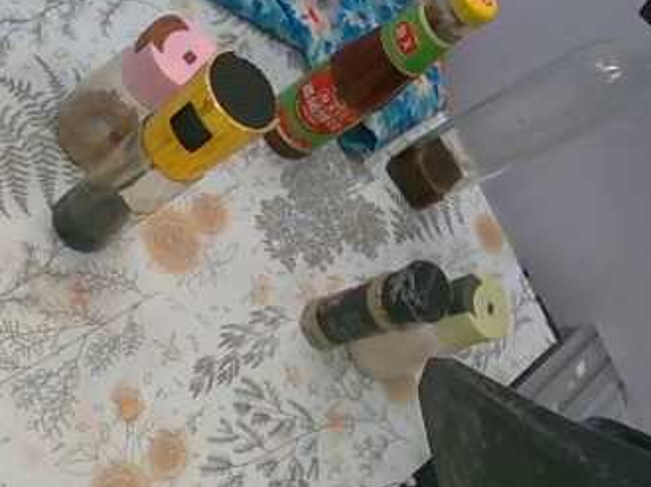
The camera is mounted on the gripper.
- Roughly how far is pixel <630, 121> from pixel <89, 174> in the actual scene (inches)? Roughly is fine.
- about 20 in
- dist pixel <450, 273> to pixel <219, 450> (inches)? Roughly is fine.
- about 12 in
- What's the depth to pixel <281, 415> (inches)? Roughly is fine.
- about 21 in
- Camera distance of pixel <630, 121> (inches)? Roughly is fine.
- about 29 in
